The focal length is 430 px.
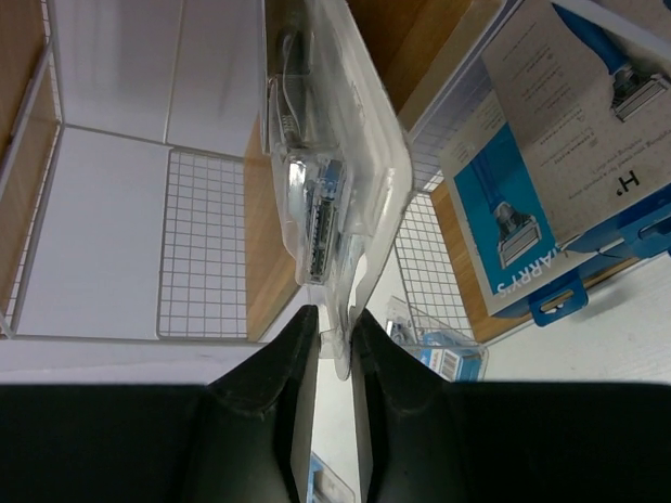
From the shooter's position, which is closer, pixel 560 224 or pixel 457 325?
pixel 560 224

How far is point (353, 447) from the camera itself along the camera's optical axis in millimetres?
668

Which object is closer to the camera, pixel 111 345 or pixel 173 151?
pixel 111 345

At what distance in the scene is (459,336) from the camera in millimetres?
463

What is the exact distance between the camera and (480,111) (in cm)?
40.4

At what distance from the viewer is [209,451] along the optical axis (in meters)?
0.040

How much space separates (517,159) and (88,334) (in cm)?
35.9

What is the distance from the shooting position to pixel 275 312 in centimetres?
29.0

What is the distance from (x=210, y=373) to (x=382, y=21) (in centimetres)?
103.3

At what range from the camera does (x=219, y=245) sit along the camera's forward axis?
0.373 meters

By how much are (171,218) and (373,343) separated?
310 mm

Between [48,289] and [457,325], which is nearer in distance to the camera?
[48,289]

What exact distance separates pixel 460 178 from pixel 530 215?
0.330 feet

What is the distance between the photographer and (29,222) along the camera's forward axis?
313 millimetres

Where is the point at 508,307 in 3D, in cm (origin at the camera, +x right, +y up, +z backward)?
(14.5, -4.7, -35.5)

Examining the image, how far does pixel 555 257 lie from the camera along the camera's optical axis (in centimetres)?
31.6

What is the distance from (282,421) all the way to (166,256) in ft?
1.033

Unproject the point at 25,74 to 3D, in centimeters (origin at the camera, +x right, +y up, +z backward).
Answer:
(-19.3, 11.0, -26.2)

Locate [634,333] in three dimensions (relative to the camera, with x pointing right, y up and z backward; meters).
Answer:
(0.218, -0.060, -0.307)

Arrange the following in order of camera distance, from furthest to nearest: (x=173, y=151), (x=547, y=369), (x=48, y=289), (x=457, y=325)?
1. (x=457, y=325)
2. (x=173, y=151)
3. (x=547, y=369)
4. (x=48, y=289)

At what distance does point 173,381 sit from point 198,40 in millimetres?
883

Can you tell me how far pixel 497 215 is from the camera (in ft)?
1.233

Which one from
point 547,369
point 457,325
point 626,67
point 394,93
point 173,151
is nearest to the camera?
point 394,93
